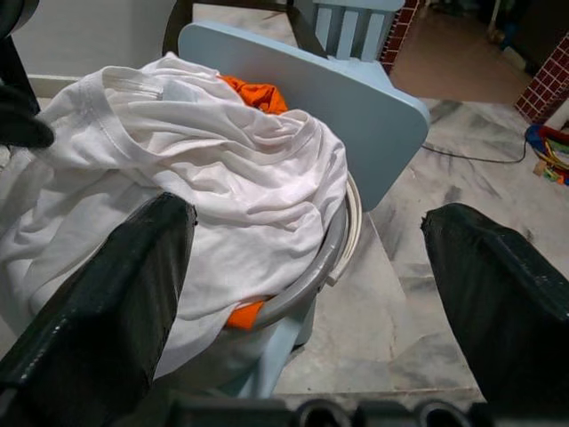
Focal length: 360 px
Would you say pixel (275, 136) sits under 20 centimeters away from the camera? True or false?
False.
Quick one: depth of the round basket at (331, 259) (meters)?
0.333 meters.
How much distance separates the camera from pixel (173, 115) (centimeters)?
32.5 centimeters.
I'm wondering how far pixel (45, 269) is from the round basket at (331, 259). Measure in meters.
0.231 meters.
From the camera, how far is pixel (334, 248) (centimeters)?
34.1 centimeters.
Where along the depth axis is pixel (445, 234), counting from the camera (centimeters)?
9.1 centimeters.
